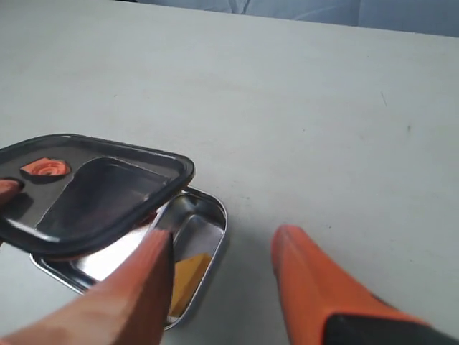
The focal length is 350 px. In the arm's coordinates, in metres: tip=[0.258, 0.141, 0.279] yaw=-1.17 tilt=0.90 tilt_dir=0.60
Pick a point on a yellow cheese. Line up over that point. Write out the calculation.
Yellow cheese: at (188, 274)
Where the gripper would land: (290, 326)
Gap right in the picture: about -0.104 m
Gap up in the picture: about 0.049 m
Picture right, in the arm's axes = (cos(yaw), sin(yaw)) = (cos(-1.17), sin(-1.17)) = (0.390, -0.921)
Picture up, in the arm's axes = (-sin(yaw), cos(yaw)) = (0.921, 0.390)
Move = gap right * picture right + gap up * picture up = -0.104 * (0.390, -0.921) + 0.049 * (0.921, 0.390) = (0.005, 0.115) m
Target = tip + move = (0.258, 0.141) + (0.005, 0.115) = (0.263, 0.256) m
Distance to move = sqrt(0.005^2 + 0.115^2) = 0.115 m
Lined up before the move (within 0.02 m)? 0.115 >= 0.02, so no
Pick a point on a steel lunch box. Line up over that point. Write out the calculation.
Steel lunch box: at (214, 218)
Where the gripper would land: (290, 326)
Gap right in the picture: about -0.083 m
Gap up in the picture: about 0.120 m
Picture right, in the arm's axes = (cos(yaw), sin(yaw)) = (cos(-1.17), sin(-1.17)) = (0.390, -0.921)
Picture up, in the arm's axes = (-sin(yaw), cos(yaw)) = (0.921, 0.390)
Move = gap right * picture right + gap up * picture up = -0.083 * (0.390, -0.921) + 0.120 * (0.921, 0.390) = (0.078, 0.123) m
Target = tip + move = (0.258, 0.141) + (0.078, 0.123) = (0.336, 0.264) m
Distance to move = sqrt(0.078^2 + 0.123^2) = 0.146 m
Lined up before the move (within 0.02 m)? 0.146 >= 0.02, so no
